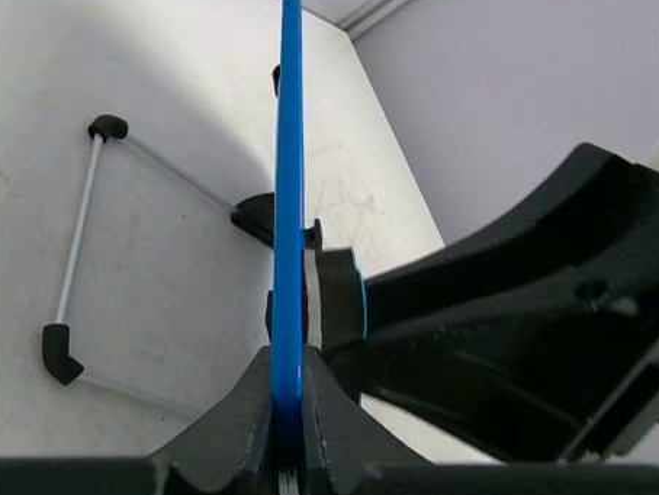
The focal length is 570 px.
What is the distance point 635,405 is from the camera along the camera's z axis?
18.1cm

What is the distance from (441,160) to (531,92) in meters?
0.14

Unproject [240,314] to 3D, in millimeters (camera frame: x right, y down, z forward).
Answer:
(-55, 41, 344)

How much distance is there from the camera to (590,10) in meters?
0.74

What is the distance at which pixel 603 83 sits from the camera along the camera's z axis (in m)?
0.74

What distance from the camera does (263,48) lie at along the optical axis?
1.821 ft

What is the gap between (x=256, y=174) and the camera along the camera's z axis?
0.43 metres

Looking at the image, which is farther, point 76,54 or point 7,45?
point 76,54

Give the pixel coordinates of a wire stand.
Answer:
[77,247]

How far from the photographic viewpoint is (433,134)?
0.83 meters

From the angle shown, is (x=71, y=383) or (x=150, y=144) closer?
(x=71, y=383)

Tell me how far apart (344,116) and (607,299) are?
529 mm

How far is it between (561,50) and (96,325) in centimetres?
70.8

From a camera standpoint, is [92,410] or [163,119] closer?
[92,410]

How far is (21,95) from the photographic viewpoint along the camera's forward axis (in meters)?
0.27

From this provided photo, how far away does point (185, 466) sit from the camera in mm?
71

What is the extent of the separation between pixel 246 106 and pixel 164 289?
220 mm

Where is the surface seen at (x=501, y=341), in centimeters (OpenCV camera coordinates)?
(5.3, 2.9, 17.6)
